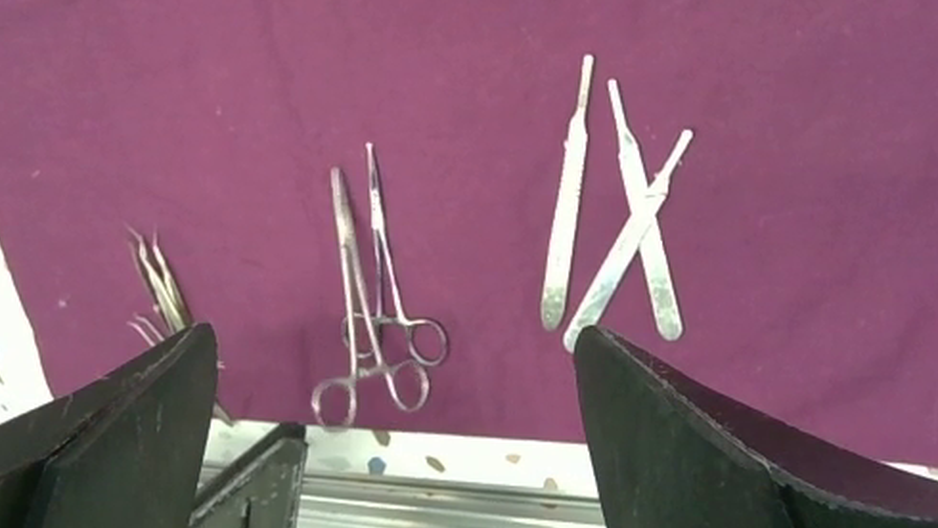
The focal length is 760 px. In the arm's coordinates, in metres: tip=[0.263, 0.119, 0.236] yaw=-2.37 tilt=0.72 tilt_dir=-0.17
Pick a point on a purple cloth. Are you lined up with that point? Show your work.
Purple cloth: pixel (177, 22)
Where the gripper would land, going straight down: (629, 157)
Gap right in the image ≈ -0.253 m
Gap up in the image ≈ 0.057 m
Image right, in the arm's axes = (cos(yaw), sin(yaw)) = (cos(-2.37), sin(-2.37)) = (-0.717, -0.697)
Image up, in the arm's axes = (-sin(yaw), cos(yaw)) = (0.697, -0.717)
Move = gap right × image right + gap up × image up = -0.253 × (-0.717, -0.697) + 0.057 × (0.697, -0.717) = (0.221, 0.135) m
Target = tip + move = (0.263, 0.119) + (0.221, 0.135) = (0.484, 0.254) m
Length of the move = √(0.221² + 0.135²) = 0.259 m
Lined up (within 0.02 m)? 0.259 ≥ 0.02, so no
